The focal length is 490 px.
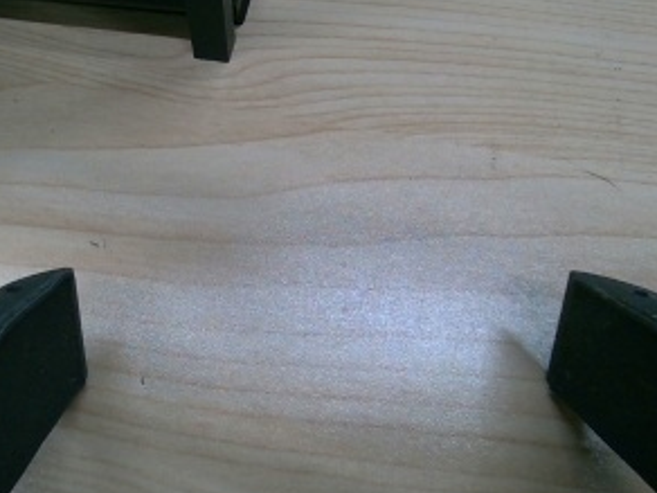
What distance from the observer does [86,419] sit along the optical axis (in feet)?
0.389

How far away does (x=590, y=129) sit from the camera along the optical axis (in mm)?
164

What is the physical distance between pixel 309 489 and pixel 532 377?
64mm

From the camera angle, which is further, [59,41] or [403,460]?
[59,41]

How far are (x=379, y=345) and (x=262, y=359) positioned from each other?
31 mm

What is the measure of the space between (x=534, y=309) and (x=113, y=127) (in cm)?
13.9

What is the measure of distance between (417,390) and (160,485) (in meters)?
0.068

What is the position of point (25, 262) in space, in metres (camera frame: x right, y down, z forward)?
(-0.089, 0.005, 0.135)

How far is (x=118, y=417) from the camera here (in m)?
0.119

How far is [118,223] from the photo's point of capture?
141mm

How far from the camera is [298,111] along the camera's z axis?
0.527ft

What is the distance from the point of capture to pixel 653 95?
6.71 inches

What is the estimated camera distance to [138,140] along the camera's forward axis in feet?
0.501

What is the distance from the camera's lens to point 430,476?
4.75 inches

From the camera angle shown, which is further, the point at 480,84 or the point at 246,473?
the point at 480,84

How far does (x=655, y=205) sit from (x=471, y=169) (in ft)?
0.174

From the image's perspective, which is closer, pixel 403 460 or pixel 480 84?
pixel 403 460

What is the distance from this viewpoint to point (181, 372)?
125 millimetres

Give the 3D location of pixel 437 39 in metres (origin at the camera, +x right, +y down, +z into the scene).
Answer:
(0.037, -0.072, 0.176)

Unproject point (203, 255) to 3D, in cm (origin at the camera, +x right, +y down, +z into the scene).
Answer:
(-3.6, 0.3, 13.9)

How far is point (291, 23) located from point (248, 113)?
0.138ft
